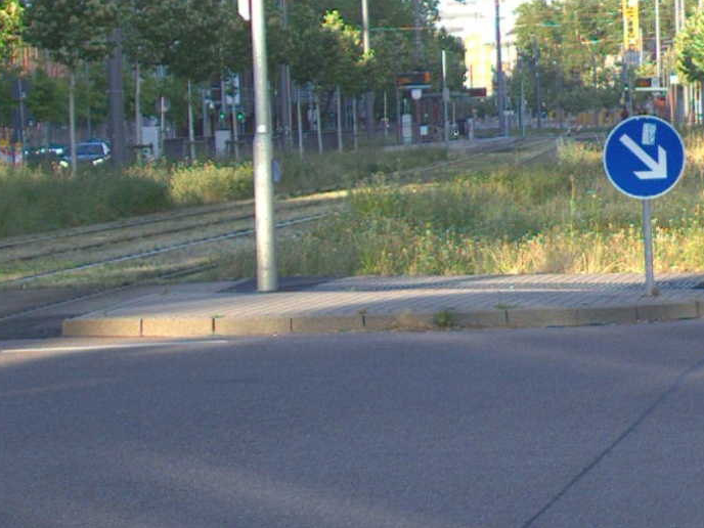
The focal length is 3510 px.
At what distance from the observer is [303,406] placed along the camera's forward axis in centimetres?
1822

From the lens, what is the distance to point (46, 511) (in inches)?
536

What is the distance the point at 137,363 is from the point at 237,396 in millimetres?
2569

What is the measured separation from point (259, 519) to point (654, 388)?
601 centimetres

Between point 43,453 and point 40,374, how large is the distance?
4802 mm

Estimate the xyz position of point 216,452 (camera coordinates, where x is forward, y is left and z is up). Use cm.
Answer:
(1599, 61, -85)

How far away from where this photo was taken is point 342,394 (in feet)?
62.2

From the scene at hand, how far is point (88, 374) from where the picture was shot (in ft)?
68.1

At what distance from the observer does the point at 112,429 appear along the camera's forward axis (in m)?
17.1

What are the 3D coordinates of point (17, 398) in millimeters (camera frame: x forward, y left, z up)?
(19160, 1807, -720)

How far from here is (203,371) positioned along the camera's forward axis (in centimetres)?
2054

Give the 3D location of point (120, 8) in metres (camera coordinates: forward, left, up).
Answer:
(73.47, 4.84, 5.30)

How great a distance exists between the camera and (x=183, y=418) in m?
17.7

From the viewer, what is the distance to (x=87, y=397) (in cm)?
1915

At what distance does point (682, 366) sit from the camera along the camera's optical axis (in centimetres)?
2054

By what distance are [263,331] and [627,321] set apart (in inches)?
103
